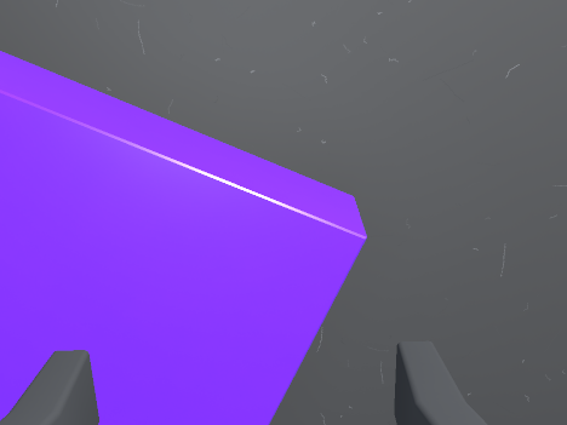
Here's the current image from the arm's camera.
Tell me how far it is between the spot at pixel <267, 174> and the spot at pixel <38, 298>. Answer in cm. ~10.2 cm
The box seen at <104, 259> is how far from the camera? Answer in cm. ~25.2 cm
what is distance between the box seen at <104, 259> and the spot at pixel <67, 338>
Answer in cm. ~3.9 cm
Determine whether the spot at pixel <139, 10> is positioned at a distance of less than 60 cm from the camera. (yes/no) yes
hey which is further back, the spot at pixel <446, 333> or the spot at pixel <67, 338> the spot at pixel <446, 333>
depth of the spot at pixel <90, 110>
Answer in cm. ~24.8 cm
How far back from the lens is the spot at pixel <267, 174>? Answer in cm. ~26.8 cm
